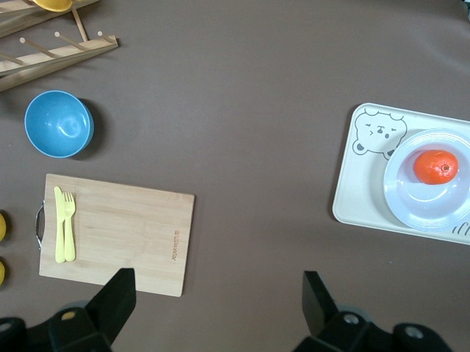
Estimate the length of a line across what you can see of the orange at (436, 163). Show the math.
Real span ≈ 7.2 cm
Opposite edges: (436, 149), (436, 184)
Span in pixels = 184 - 149 = 35 px
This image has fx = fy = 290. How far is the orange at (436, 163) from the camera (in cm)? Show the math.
Distance from the camera = focal length × real span / span in pixels = 290 × 7.2 / 35 = 59.7 cm
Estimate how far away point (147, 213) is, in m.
0.630
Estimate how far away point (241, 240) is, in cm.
64.8
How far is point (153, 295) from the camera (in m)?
0.663
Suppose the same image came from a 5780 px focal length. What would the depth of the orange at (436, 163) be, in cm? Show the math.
Distance from the camera = focal length × real span / span in pixels = 5780 × 7.2 / 35 = 1189.0 cm
